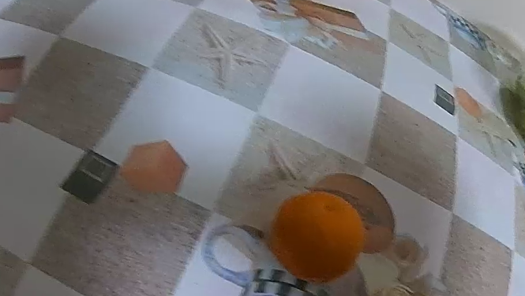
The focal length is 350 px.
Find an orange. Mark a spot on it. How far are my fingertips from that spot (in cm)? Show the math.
Where the fingertips would meet: at (222, 292), depth ≈ 13.1 cm
Orange: at (318, 232), depth ≈ 13.6 cm
Forward = object depth − fingertip depth = 13.6 − 13.1 = 0.5 cm
Right of the fingertips ≈ 3.8 cm
Down from the fingertips ≈ -2.2 cm
Straight-line distance = √(forward² + right² + down²) = √(0.5² + 3.8² + (-2.2)²) = 4.4 cm
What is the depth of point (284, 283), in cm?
15.9
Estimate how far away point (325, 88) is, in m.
0.203
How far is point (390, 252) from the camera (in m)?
0.173
